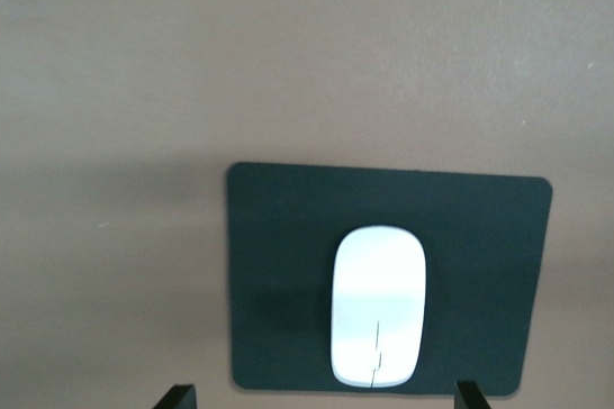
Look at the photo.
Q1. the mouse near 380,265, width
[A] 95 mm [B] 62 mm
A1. B

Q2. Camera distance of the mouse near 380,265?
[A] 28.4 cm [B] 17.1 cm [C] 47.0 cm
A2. A

